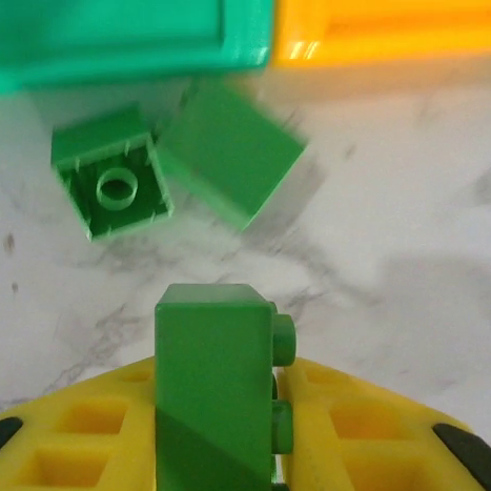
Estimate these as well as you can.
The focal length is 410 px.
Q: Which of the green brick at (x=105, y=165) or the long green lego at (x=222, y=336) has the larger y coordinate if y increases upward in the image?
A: The green brick
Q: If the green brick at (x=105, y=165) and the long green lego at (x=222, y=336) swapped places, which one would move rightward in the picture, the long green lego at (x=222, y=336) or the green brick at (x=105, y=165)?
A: The green brick
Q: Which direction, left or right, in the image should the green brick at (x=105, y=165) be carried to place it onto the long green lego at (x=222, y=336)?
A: Right
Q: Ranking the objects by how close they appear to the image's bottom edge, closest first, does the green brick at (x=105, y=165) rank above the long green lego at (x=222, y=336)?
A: No
